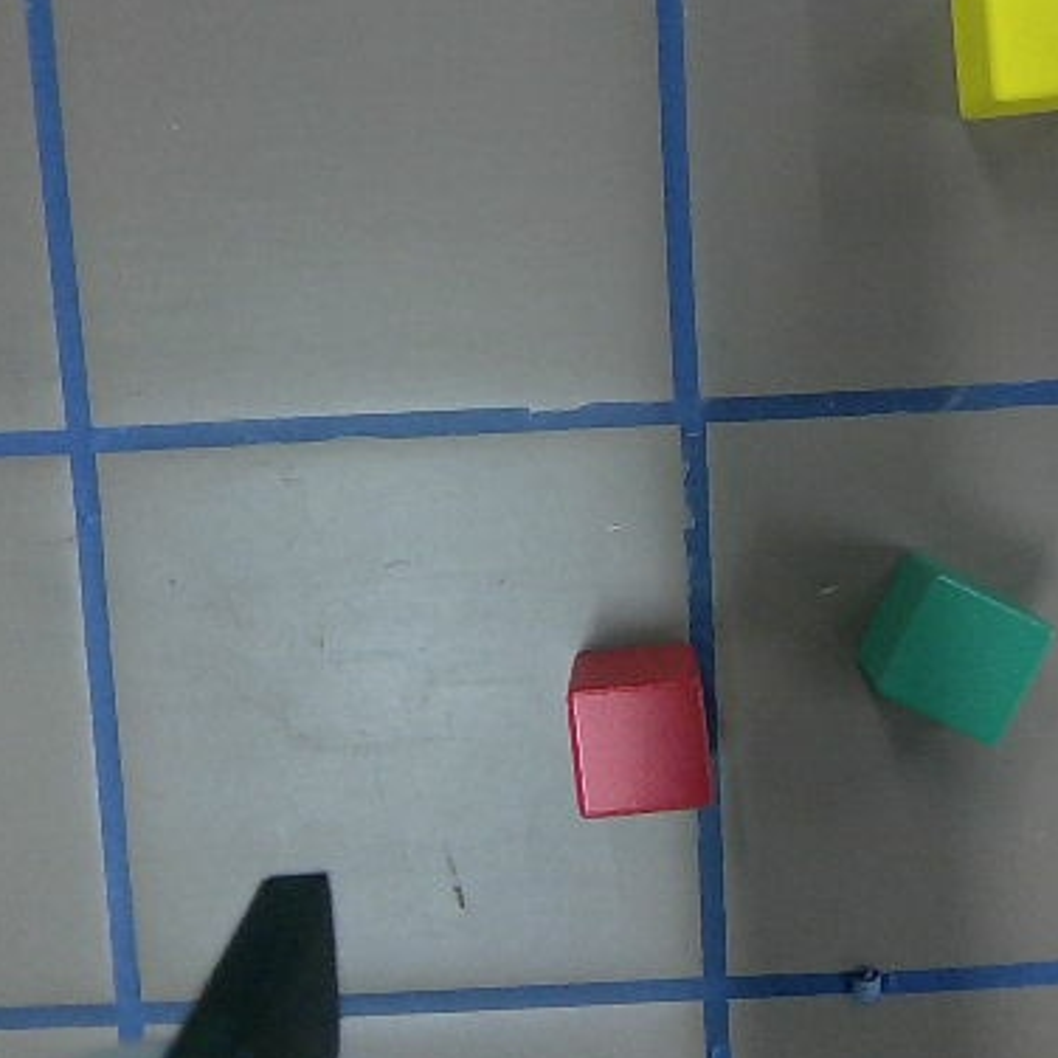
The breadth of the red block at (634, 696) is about 4.9 cm.
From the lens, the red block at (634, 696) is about 46.8 cm away.
